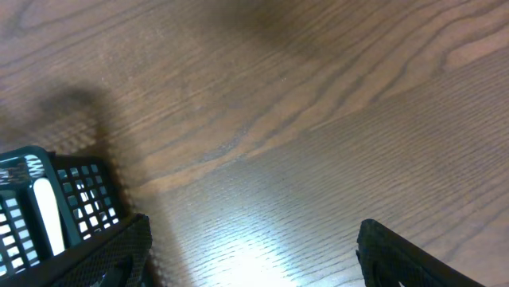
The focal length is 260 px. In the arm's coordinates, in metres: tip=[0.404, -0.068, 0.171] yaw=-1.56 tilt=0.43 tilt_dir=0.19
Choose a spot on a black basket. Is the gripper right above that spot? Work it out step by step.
Black basket: pixel (91, 210)
Where the gripper would land: (267, 174)
Error right in the picture ≈ -0.162 m
Error up in the picture ≈ -0.030 m
Picture right, in the arm's axes = (cos(yaw), sin(yaw)) = (cos(-1.56), sin(-1.56)) = (0.011, -1.000)
Picture up, in the arm's axes = (-sin(yaw), cos(yaw)) = (1.000, 0.011)
Move = error right × picture right + error up × picture up = -0.162 × (0.011, -1.000) + (-0.030) × (1.000, 0.011) = (-0.032, 0.162) m
Target = tip + move = (0.404, -0.068) + (-0.032, 0.162) = (0.372, 0.094) m
Distance to move = √((-0.032)² + 0.162²) = 0.165 m
Lined up (within 0.02 m)? 0.165 ≥ 0.02, so no
